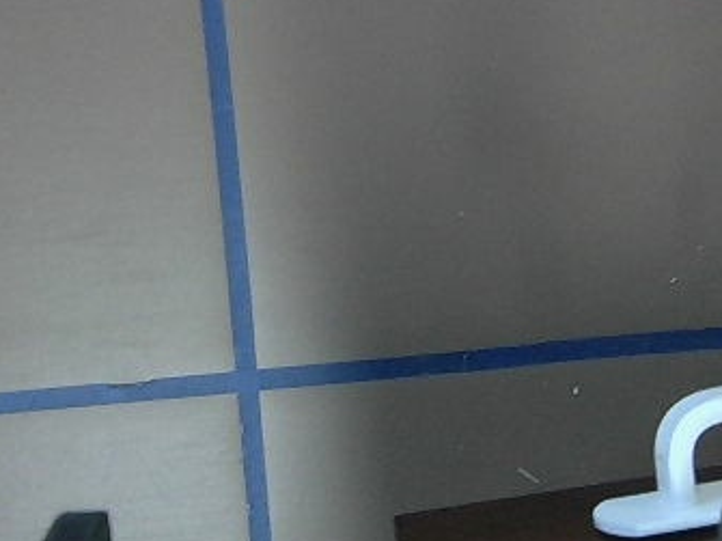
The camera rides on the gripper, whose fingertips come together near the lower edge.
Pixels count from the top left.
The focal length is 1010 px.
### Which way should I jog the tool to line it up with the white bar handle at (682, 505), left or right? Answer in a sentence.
To reach the white bar handle at (682, 505), the hand has to go right.

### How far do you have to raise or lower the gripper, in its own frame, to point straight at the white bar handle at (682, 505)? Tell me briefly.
It's 53 mm down.

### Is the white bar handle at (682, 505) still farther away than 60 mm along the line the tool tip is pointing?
yes

